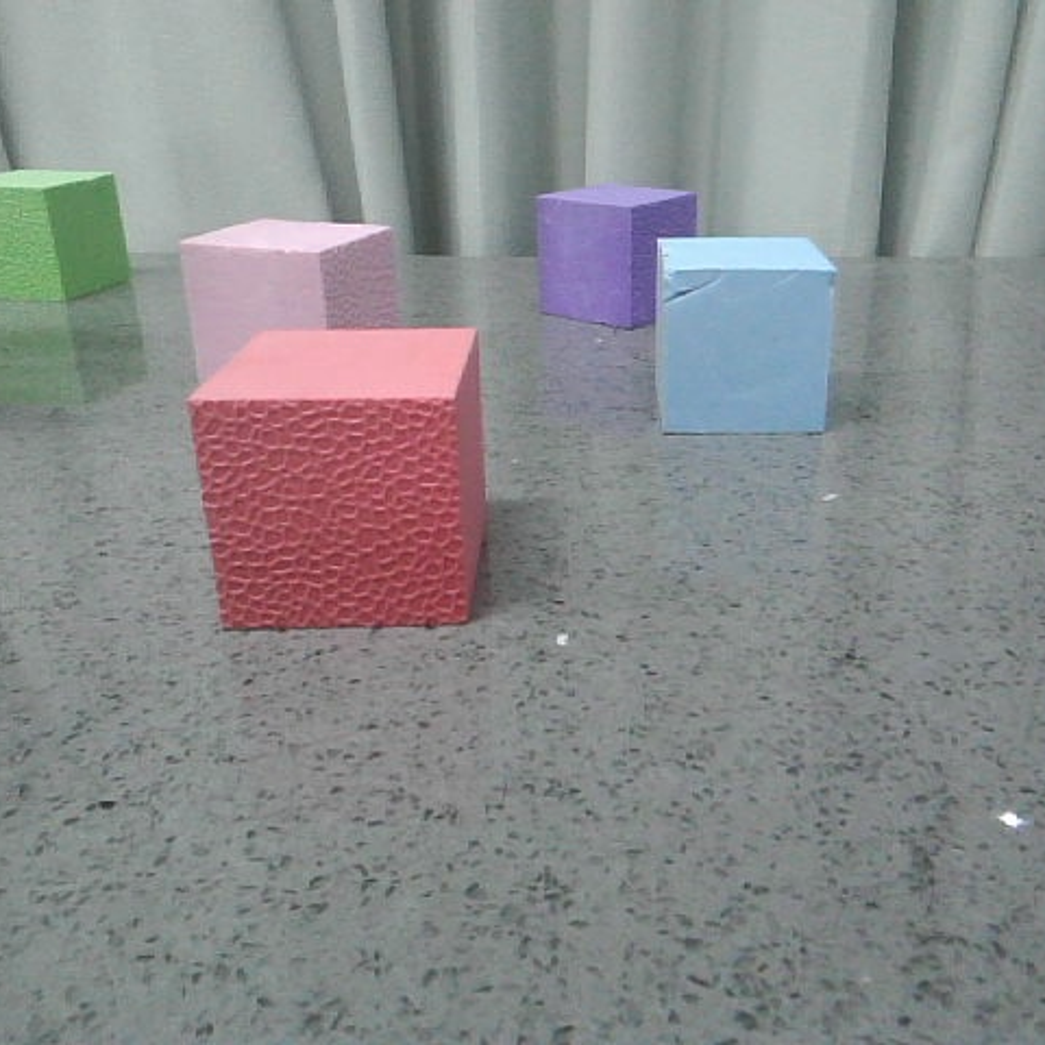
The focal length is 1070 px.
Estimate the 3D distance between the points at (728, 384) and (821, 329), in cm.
3.8
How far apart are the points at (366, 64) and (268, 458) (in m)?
0.501
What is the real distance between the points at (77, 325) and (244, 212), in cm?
15.5
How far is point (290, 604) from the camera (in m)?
0.262
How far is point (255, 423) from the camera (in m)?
0.244
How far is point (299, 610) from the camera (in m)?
0.262
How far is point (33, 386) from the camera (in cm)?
59.3
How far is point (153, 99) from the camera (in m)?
0.665
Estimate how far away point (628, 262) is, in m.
0.518
